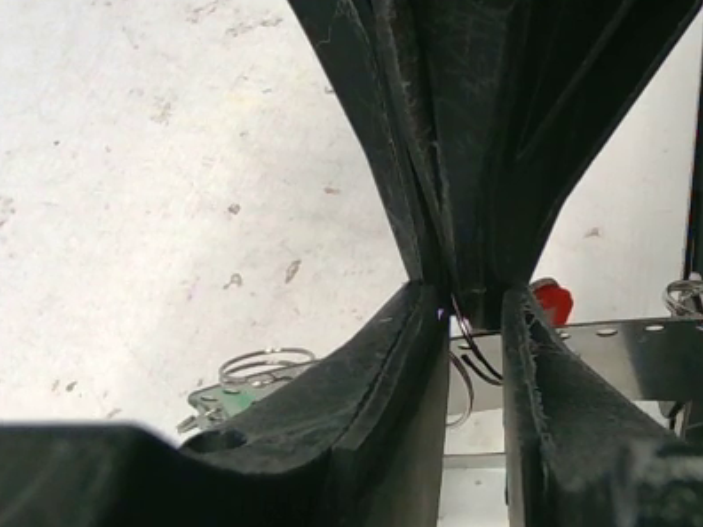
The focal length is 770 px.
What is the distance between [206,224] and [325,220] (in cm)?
5.2

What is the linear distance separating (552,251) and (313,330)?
101 millimetres

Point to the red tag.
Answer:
(549, 300)

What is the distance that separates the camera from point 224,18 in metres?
0.426

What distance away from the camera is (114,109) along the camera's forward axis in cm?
40.2

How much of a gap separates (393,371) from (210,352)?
22.7 cm

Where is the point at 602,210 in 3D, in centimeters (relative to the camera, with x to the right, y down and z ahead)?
(10.6, -2.2, 31.3)

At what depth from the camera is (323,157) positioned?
1.176 feet

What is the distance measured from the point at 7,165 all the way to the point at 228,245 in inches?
4.97

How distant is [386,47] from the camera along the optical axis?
4.33 inches

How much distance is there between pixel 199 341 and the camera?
319 mm

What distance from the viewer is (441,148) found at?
118mm

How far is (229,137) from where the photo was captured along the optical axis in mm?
376

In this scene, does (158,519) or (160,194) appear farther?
(160,194)

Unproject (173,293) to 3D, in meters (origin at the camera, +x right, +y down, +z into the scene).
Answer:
(-0.071, 0.012, 0.335)

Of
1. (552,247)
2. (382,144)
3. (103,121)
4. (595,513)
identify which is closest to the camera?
(595,513)

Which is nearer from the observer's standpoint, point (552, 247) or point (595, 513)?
point (595, 513)

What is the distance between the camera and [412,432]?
0.099m
